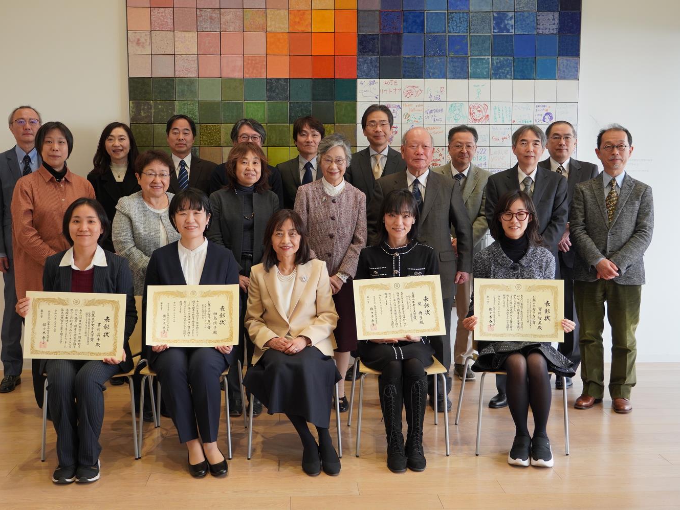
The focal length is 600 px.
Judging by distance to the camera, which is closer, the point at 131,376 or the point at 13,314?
the point at 131,376

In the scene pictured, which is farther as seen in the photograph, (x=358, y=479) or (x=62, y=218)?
(x=62, y=218)

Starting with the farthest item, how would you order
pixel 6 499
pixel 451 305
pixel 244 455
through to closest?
pixel 451 305
pixel 244 455
pixel 6 499

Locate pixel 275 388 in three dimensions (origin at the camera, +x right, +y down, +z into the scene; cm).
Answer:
(-31, 64, 288)

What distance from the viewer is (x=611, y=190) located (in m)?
3.81

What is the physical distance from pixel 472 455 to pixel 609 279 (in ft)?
4.98

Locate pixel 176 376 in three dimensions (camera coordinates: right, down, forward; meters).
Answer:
(-0.78, 0.58, 2.86)

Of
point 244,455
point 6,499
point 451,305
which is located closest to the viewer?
point 6,499

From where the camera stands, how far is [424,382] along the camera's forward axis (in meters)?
2.97

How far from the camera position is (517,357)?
305 centimetres

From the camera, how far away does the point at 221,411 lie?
374cm

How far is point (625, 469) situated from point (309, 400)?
1592 mm

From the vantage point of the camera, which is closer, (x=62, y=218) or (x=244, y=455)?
(x=244, y=455)

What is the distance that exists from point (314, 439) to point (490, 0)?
361 centimetres

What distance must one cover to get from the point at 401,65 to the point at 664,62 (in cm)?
211

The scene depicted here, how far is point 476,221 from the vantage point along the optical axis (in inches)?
162

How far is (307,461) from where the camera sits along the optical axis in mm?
2907

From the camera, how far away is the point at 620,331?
12.7 ft

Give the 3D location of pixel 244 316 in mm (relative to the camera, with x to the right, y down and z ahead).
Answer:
(-544, 350, 3424)

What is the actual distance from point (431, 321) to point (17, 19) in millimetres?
3842

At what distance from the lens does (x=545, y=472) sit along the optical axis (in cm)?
292

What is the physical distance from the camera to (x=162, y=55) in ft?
15.1

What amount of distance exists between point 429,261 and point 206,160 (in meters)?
2.12
